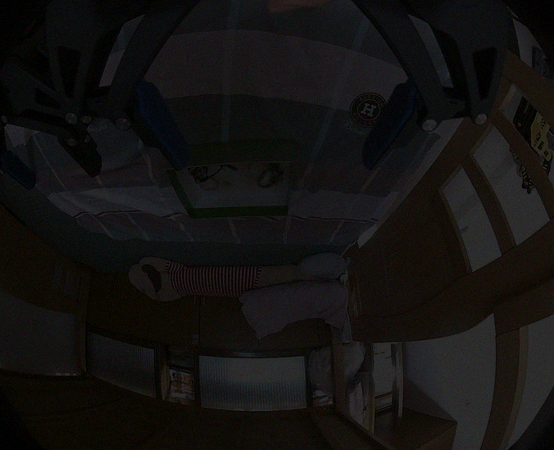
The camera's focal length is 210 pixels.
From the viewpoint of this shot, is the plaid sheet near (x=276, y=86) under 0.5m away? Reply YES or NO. YES.
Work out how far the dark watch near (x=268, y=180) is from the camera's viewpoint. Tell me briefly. The dark watch near (x=268, y=180) is at a depth of 0.50m.
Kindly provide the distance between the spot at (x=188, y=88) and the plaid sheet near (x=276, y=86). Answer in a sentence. The estimated distance from the plaid sheet near (x=276, y=86) to the spot at (x=188, y=88) is 0.16m.
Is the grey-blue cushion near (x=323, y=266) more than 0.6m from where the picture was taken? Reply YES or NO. YES.
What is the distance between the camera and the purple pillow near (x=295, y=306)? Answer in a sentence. In this image, the depth of the purple pillow near (x=295, y=306) is roughly 1.00m.
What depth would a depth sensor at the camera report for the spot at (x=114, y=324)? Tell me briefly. The depth at the spot at (x=114, y=324) is 1.12m.
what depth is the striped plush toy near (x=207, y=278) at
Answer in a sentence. Along the camera's viewing axis, the striped plush toy near (x=207, y=278) is 1.10m out.
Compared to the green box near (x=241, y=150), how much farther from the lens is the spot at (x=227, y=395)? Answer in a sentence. The depth gap between the green box near (x=241, y=150) and the farther spot at (x=227, y=395) is 0.64m.
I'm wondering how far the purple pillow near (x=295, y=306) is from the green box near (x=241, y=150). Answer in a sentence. The estimated distance from the purple pillow near (x=295, y=306) to the green box near (x=241, y=150) is 0.81m.
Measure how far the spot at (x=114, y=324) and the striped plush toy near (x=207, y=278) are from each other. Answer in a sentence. As the crow flies, the spot at (x=114, y=324) to the striped plush toy near (x=207, y=278) is 0.93m.
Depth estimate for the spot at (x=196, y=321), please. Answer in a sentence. Seen from the camera, the spot at (x=196, y=321) lies at a depth of 1.21m.
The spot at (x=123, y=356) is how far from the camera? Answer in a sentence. The range from the camera to the spot at (x=123, y=356) is 1.05m.
